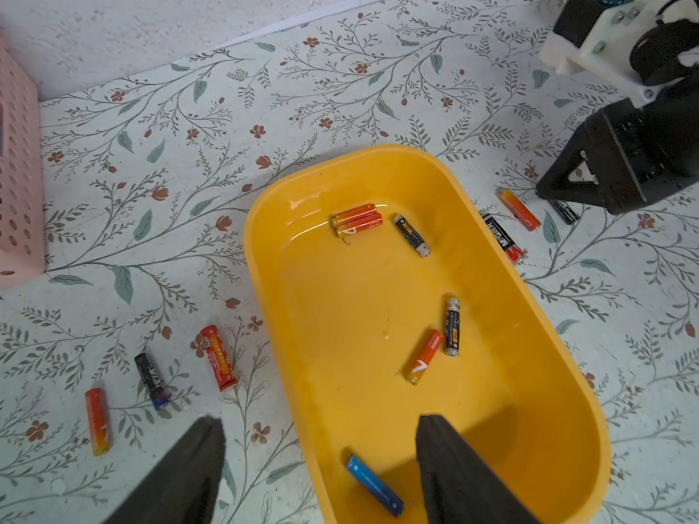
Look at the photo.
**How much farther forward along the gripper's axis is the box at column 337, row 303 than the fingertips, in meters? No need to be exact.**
Around 0.16 meters to go.

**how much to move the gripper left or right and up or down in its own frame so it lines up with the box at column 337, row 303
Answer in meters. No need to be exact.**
The gripper should go 0.01 meters right and 0.07 meters down.

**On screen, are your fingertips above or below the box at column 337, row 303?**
The fingertips appear below the box at column 337, row 303 in the picture.

